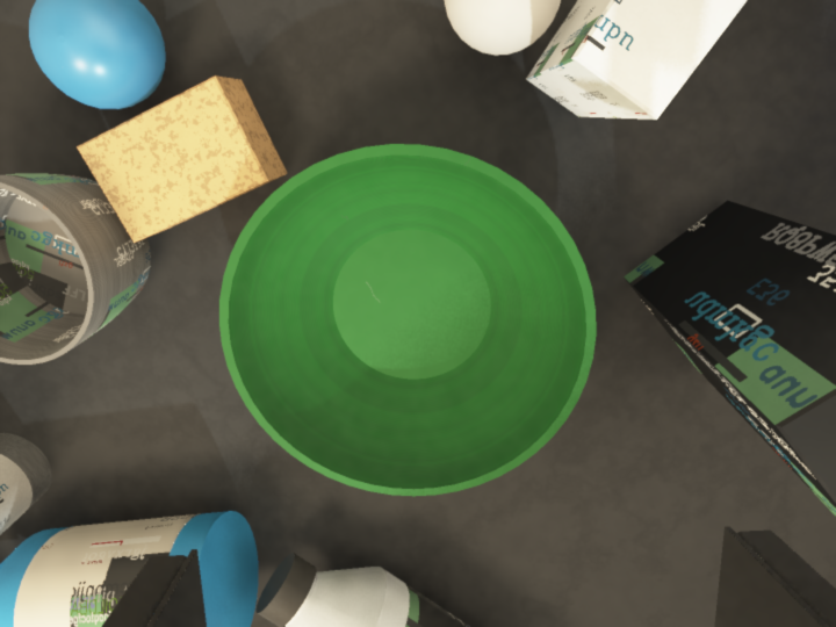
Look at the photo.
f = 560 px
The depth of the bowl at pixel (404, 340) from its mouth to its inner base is 0.036 metres.
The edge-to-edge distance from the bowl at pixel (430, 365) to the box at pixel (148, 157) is 0.014 metres.
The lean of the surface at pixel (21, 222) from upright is 90°.
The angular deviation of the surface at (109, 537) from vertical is 2°.
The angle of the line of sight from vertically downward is 20°.
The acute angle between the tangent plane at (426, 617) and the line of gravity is 2°.
